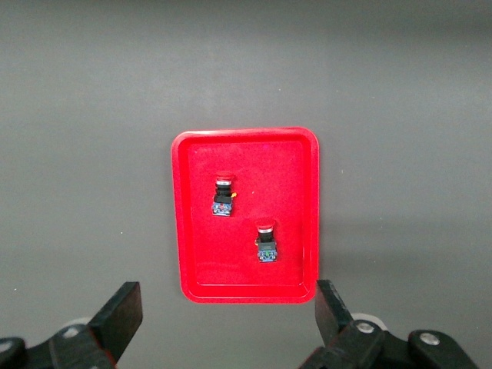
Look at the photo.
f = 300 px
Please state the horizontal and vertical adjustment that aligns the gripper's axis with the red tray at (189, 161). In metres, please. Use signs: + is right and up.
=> [-0.102, 0.076]
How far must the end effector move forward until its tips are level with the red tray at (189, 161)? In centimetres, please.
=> 41.1
